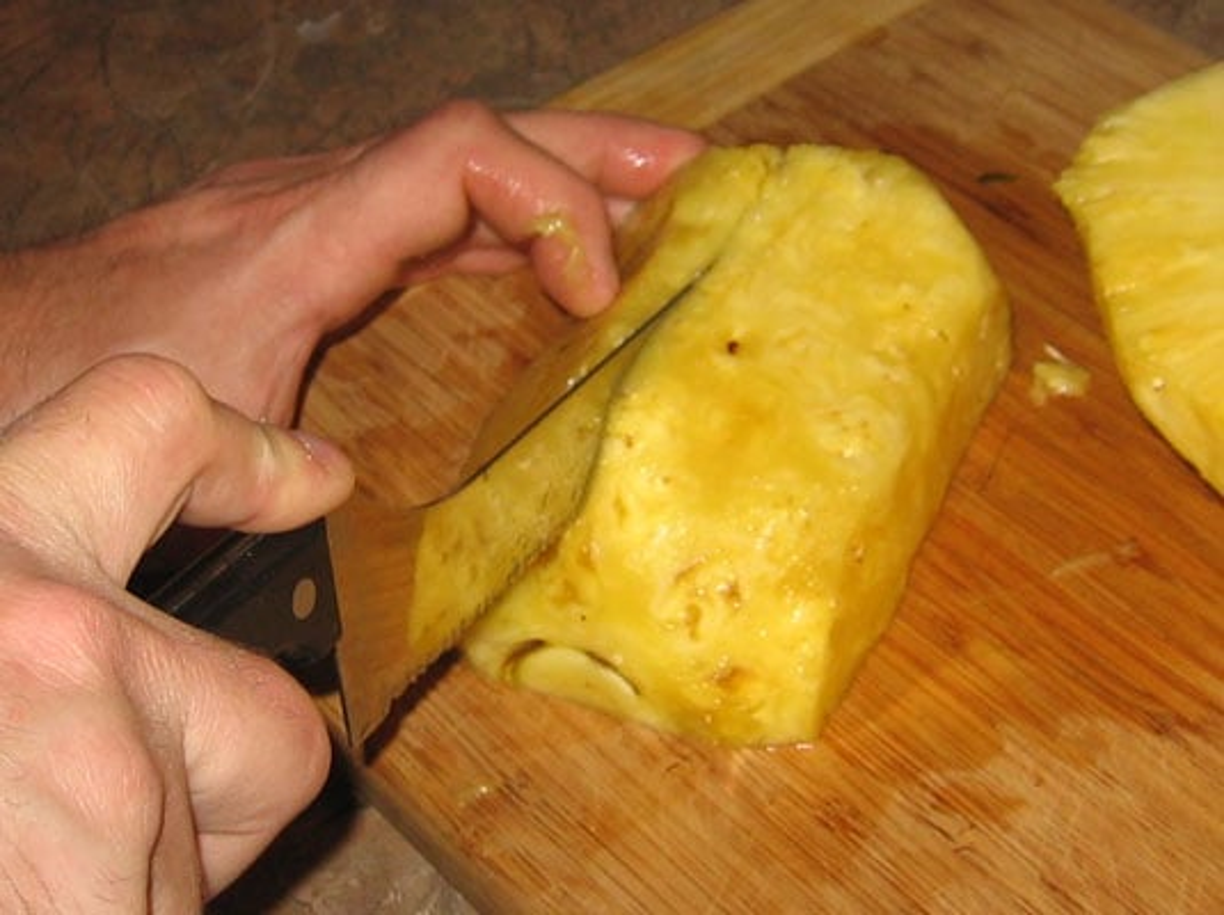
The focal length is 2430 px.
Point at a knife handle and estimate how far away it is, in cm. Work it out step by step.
Position in the image: (259, 593)
Endpoints: (133, 577), (335, 602)
Span in the image = √((335 − 133)² + (602 − 577)²) = 204 px
Actual span ≈ 3.8 cm
Depth = focal length × actual span ÷ span in the image = 2430 × 3.8 ÷ 204 = 45.3 cm
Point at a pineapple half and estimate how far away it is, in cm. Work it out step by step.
Position in the image: (762, 449)
Endpoints: (634, 719), (900, 161)
Span in the image = √((900 − 634)² + (719 − 161)²) = 618 px
Actual span ≈ 13.2 cm
Depth = focal length × actual span ÷ span in the image = 2430 × 13.2 ÷ 618 = 51.9 cm
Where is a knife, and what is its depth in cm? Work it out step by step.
Position in the image: (419, 550)
Endpoints: (259, 650), (703, 271)
Span in the image = √((703 − 259)² + (650 − 271)²) = 584 px
Actual span ≈ 12.1 cm
Depth = focal length × actual span ÷ span in the image = 2430 × 12.1 ÷ 584 = 50.3 cm
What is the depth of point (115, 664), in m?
0.389
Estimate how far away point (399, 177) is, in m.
0.562
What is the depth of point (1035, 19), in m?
0.652
